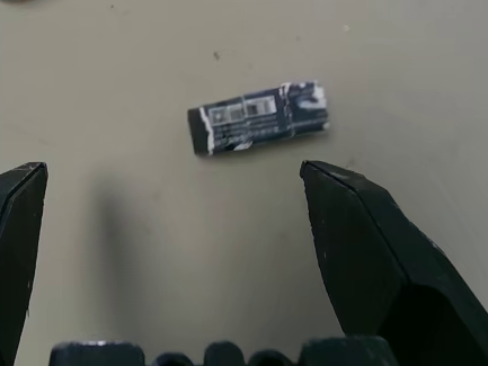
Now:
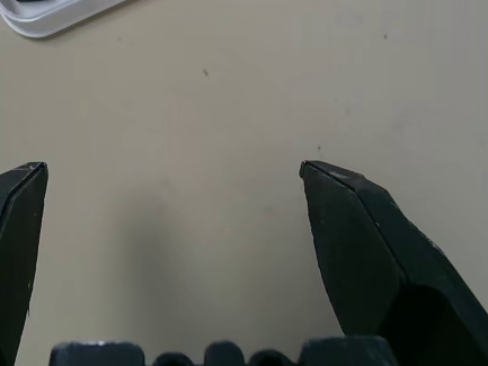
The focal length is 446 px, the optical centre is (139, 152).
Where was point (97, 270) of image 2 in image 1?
[67, 295]
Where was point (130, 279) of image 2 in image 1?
[106, 309]
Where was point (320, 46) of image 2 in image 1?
[368, 31]
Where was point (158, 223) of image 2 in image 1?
[145, 243]
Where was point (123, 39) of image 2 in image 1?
[116, 7]
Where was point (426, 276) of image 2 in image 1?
on the gripper
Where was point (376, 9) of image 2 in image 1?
out of view
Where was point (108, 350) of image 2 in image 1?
on the gripper
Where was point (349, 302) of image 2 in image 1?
on the gripper
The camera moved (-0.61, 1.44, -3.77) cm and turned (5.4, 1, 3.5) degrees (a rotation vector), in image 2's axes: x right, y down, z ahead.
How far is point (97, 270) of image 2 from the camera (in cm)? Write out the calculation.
Match in image 1: (67, 295)
Lens distortion: small
Corrected for the turn = (67, 295) rotated by (-5.4, -1, -3.5) degrees = (67, 348)
Disparity in y = 348 - 270 = 78 px
Pixels from centre = 348 - 152 = 196 px
Depth = (focal length * move down - pixels from centre * move ahead) / disparity = (446 * 1.44 - 196 * (-3.77)) / 78 = (642.24 - (-738.92)) / 78 = 1381.16 / 78 = 17.7 cm
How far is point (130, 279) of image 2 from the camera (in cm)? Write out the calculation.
Match in image 1: (106, 309)
Lens distortion: small
Corrected for the turn = (106, 309) rotated by (-5.4, -1, -3.5) degrees = (108, 360)
Disparity in y = 360 - 279 = 81 px
Pixels from centre = 360 - 152 = 208 px
Depth = (focal length * move down - pixels from centre * move ahead) / disparity = (446 * 1.44 - 208 * (-3.77)) / 81 = (642.24 - (-784.16)) / 81 = 1426.4 / 81 = 17.6 cm
